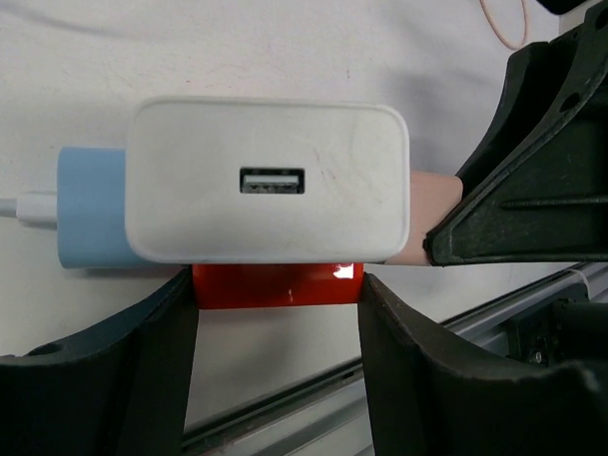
i need the depth for the point at (96, 49)
164 mm.
What depth would a depth sensor at the camera report for the point at (240, 344)?
Its depth is about 190 mm.
Not the pixel distance, the real one: how far is the point at (141, 436) from the point at (96, 49)?
Close to 155 mm.
Find how much deeper the point at (450, 76) is than the point at (141, 436) in this image.
Something like 265 mm.
please estimate depth for the point at (167, 297)
110 mm or so.
I'd like the distance from the camera to the point at (302, 158).
It's about 72 mm away.
Checking: how far is the point at (135, 6) from my camera right now?
It's roughly 177 mm from the lens.
